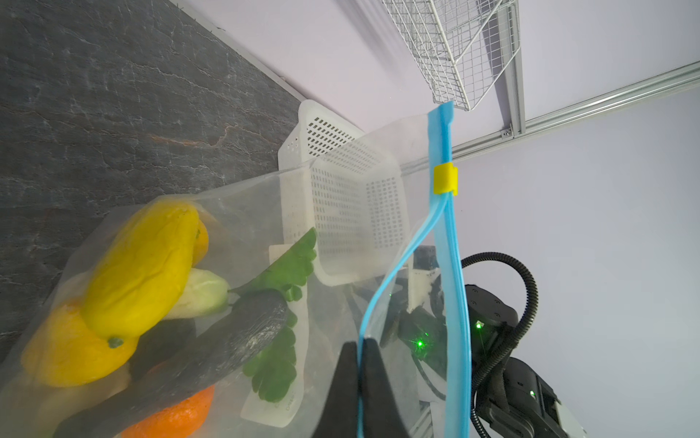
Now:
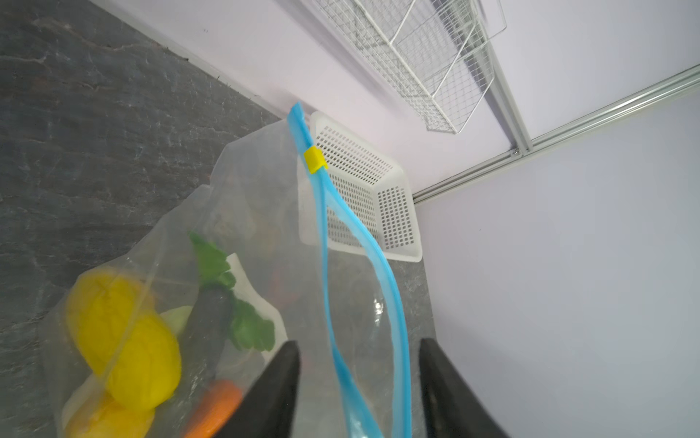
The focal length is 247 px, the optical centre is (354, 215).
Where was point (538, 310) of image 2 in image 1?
[510, 292]
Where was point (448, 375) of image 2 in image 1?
on the gripper
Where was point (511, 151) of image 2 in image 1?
[502, 131]
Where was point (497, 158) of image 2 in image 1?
[488, 137]
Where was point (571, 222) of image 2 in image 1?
[552, 210]
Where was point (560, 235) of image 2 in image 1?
[540, 223]
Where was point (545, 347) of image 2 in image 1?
hidden
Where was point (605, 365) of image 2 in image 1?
[564, 346]
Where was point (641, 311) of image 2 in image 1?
[603, 299]
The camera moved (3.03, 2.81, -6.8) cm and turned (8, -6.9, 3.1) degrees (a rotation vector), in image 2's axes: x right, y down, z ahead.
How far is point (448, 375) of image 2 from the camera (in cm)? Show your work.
In image 1: it moves with the camera, so can't triangulate
Estimated depth ~ 7.5 cm
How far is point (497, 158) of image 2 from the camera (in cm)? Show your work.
In image 1: (488, 137)
Lens distortion: small
With the camera's turn undone = (488, 137) rotated by (-8, 6.9, -3.1) degrees = (520, 161)
Disparity in x = 520 - 497 = 23 px
Pixels from centre = 520 - 354 = 166 px
Depth = (focal length * move right - pixels from centre * move ahead) / disparity = (247 * 3.03 - 166 * (-6.8)) / 23 = (748.41 - (-1128.8)) / 23 = 1877.21 / 23 = 81.6 cm
